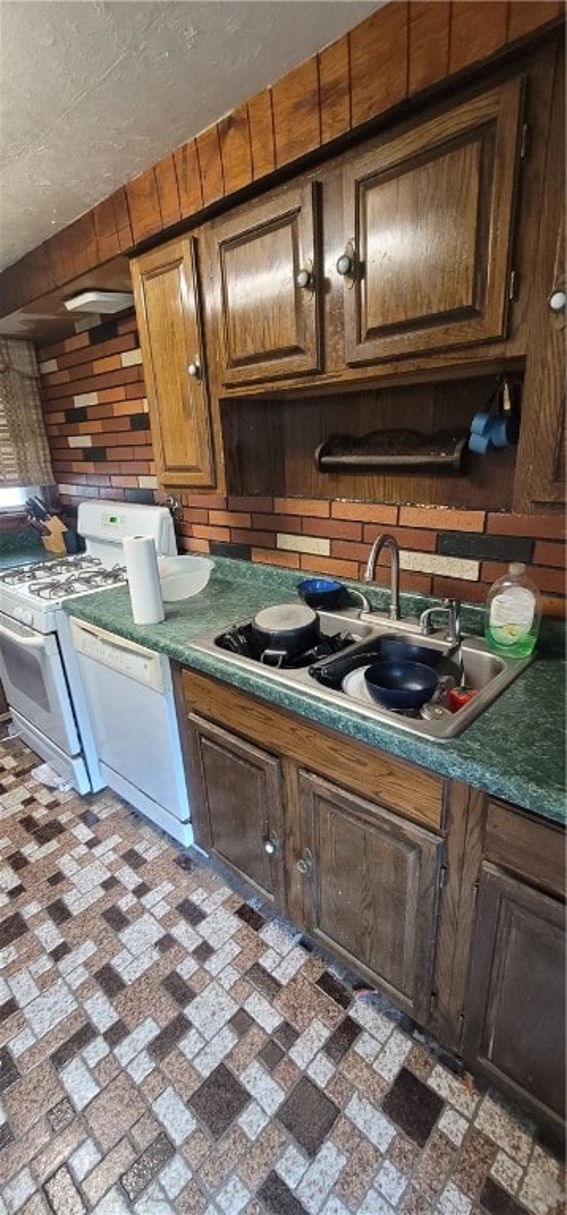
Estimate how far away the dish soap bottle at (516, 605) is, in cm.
116.5
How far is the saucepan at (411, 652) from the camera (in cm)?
133.6
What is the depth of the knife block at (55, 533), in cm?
269.7
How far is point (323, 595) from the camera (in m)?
1.58
